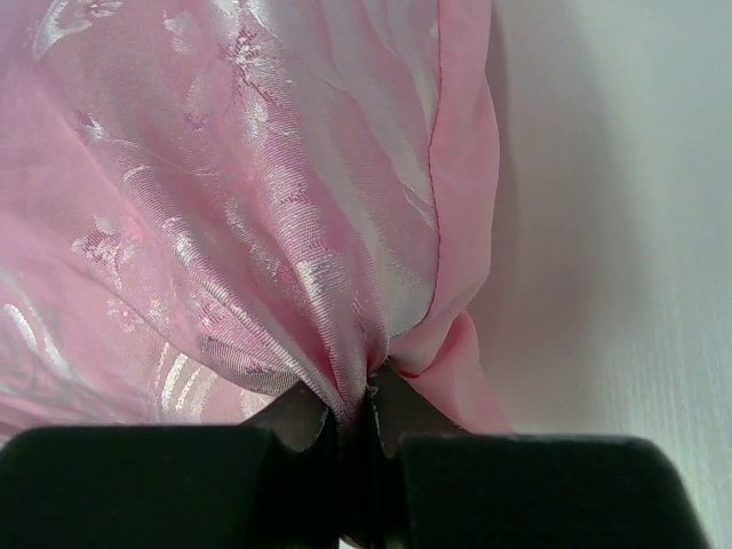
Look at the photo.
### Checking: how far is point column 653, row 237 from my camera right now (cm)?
21

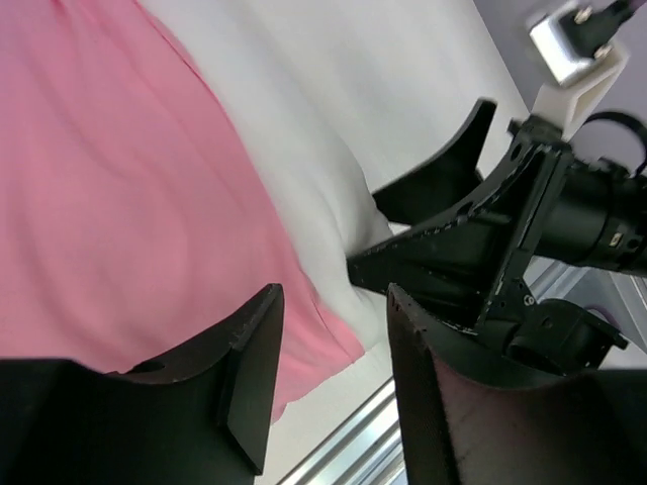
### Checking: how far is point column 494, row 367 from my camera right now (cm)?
7

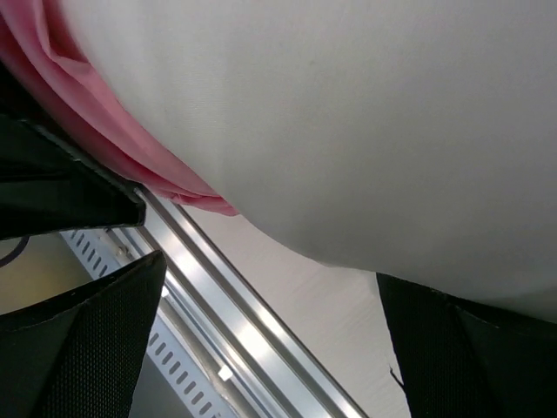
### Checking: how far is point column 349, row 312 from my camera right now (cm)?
24

